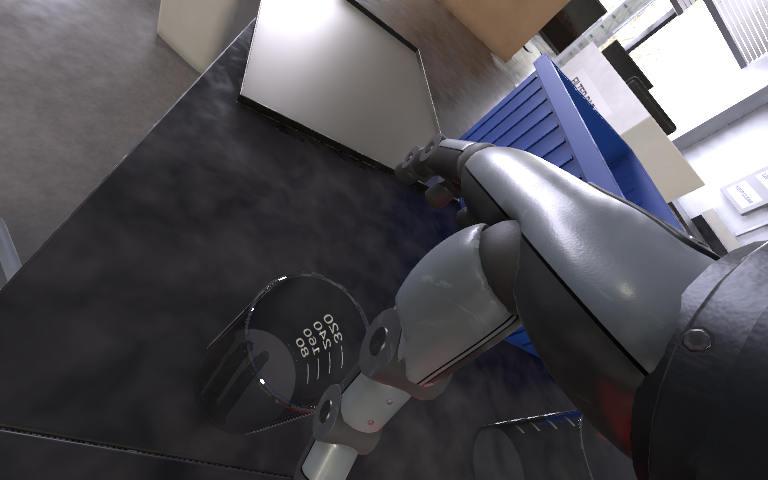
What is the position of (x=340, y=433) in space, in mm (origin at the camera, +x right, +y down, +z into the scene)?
(-14, 63, 112)

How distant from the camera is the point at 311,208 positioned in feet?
1.32

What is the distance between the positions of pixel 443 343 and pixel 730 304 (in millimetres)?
58

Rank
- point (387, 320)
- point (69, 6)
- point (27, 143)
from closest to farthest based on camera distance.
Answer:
point (387, 320) < point (27, 143) < point (69, 6)

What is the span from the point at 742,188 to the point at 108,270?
5.16 m

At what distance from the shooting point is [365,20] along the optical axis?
78.4 centimetres

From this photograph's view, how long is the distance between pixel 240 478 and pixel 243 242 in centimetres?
18.8

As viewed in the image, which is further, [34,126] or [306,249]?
[34,126]

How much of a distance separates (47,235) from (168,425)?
42.97 inches

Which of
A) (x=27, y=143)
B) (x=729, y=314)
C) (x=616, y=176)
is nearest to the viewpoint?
(x=729, y=314)

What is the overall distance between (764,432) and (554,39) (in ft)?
8.86

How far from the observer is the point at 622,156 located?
2.460ft

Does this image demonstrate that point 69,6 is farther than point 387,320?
Yes

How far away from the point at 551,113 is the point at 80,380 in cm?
62.8

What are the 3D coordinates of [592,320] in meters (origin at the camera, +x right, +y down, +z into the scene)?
(0.035, 0.014, 0.058)

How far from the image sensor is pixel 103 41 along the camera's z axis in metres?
1.38

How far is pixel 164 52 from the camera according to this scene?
5.049 feet

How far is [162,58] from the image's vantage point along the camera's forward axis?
151.6 cm

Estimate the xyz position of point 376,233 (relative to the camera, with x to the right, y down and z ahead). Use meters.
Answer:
(-0.010, -0.009, 0.452)

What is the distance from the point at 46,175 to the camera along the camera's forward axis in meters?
1.03

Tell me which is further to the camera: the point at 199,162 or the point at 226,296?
the point at 199,162

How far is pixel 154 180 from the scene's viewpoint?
0.30 meters

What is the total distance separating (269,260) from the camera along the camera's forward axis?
1.100 feet
